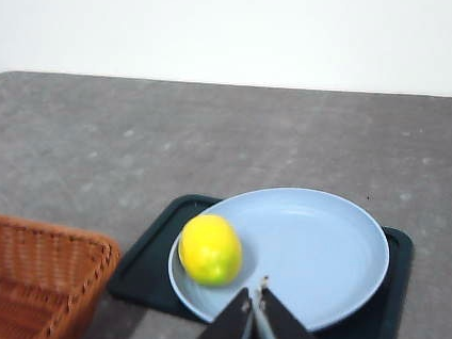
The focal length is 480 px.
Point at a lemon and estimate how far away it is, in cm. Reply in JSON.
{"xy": [209, 248], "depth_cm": 41.1}
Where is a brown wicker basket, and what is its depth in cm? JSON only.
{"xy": [3, 291], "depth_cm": 45.3}
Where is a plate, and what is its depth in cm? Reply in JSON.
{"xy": [318, 246], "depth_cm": 46.6}
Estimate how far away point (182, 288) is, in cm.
42.0
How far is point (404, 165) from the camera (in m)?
0.590
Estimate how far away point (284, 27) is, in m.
0.756
